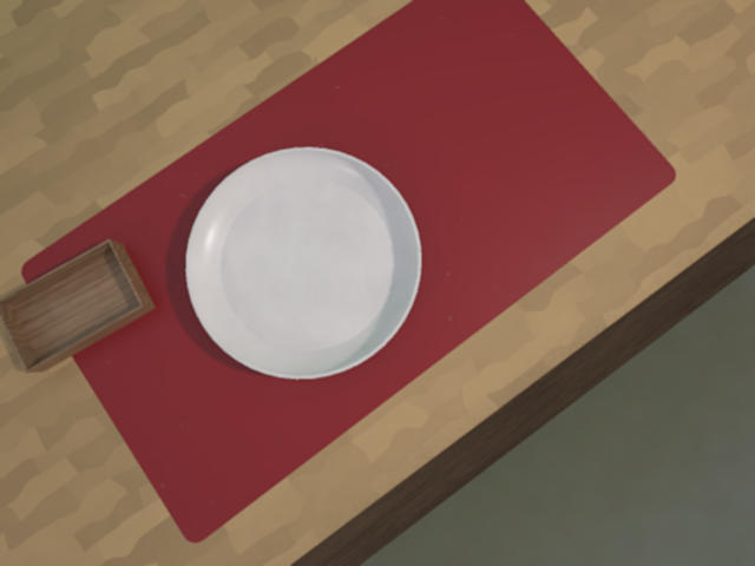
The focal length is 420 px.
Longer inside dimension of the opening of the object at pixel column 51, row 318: 11.4 centimeters
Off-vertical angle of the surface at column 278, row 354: 60°
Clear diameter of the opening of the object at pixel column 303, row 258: 20.9 centimeters
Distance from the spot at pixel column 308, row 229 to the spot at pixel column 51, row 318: 26.0 centimeters
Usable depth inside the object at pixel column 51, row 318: 1.9 centimeters
